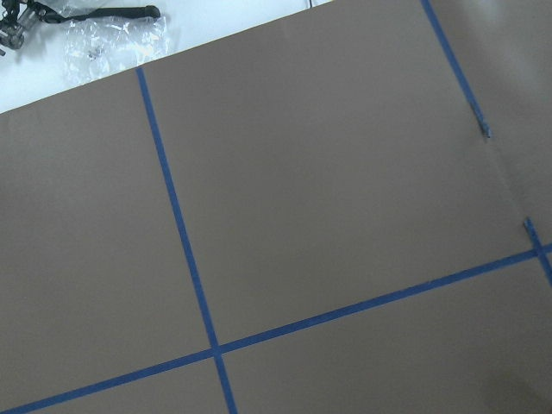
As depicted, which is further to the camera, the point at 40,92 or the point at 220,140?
the point at 40,92

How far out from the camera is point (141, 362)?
0.489 metres

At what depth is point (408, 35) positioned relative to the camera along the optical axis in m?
0.524

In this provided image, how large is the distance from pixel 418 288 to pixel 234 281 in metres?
0.220

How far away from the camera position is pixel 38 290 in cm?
51.6

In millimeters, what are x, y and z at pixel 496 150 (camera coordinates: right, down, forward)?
(268, -72, 489)

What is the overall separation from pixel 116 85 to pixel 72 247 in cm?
22.7

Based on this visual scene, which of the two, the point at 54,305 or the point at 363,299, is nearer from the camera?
the point at 363,299

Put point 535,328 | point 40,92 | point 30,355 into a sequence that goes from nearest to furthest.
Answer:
1. point 535,328
2. point 30,355
3. point 40,92

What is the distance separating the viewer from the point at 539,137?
1.595ft

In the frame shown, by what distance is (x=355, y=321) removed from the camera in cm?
47.2

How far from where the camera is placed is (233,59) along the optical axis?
1.777 ft

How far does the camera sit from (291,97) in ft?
1.723

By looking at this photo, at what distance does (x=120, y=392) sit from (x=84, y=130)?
13.50 inches

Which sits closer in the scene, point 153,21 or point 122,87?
point 122,87

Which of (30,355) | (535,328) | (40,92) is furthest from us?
(40,92)

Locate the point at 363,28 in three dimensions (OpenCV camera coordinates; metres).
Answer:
(0.115, -0.239, 0.531)

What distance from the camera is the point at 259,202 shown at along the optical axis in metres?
0.506

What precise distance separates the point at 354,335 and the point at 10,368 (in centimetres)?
43.1

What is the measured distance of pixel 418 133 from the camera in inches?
19.73

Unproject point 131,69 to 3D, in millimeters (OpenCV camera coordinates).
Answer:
(-200, -193, 553)

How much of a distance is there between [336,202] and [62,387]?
0.409 m

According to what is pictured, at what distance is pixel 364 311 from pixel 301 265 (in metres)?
0.092
